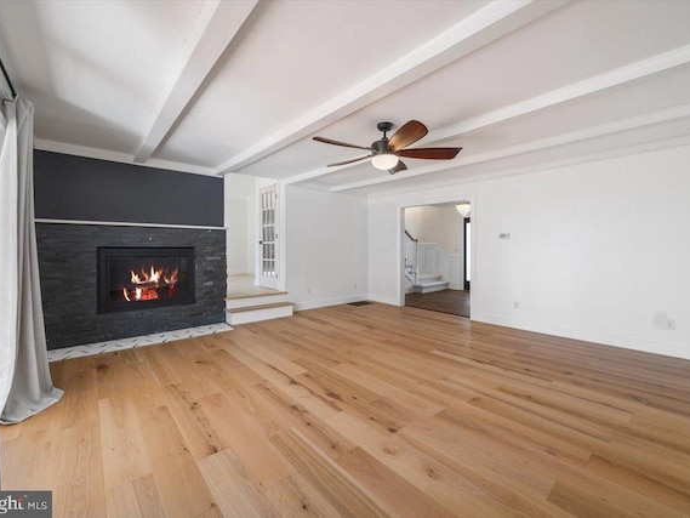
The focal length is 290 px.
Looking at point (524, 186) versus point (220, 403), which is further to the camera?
point (524, 186)

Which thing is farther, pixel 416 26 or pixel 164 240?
pixel 164 240

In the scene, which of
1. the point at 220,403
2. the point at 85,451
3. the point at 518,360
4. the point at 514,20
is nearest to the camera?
the point at 514,20

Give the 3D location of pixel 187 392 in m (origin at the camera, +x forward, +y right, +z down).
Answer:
(2.62, -1.36, 1.16)

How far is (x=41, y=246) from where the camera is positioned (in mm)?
3611

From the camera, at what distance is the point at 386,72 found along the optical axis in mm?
2140

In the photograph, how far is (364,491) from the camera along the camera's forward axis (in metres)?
1.53

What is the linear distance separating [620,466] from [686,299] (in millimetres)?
2945

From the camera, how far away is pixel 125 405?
95.5 inches

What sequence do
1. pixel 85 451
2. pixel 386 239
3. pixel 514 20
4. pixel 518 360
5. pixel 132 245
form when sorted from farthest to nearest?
1. pixel 386 239
2. pixel 132 245
3. pixel 518 360
4. pixel 85 451
5. pixel 514 20

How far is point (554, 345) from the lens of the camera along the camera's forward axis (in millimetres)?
3750

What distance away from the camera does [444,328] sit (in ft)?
15.0

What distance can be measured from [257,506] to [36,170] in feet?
14.9

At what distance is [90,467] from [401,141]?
3.17m

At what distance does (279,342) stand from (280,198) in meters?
2.93

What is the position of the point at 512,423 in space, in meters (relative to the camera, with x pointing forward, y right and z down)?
(2.07, 1.21, 1.19)

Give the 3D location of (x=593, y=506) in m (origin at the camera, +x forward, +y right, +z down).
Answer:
(1.40, 1.23, 1.22)

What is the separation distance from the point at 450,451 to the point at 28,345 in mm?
3257

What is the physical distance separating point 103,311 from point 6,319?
187cm

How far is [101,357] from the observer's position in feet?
11.5

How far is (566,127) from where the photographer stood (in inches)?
118

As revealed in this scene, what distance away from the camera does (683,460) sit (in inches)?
66.3

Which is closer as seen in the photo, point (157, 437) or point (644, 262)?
point (157, 437)
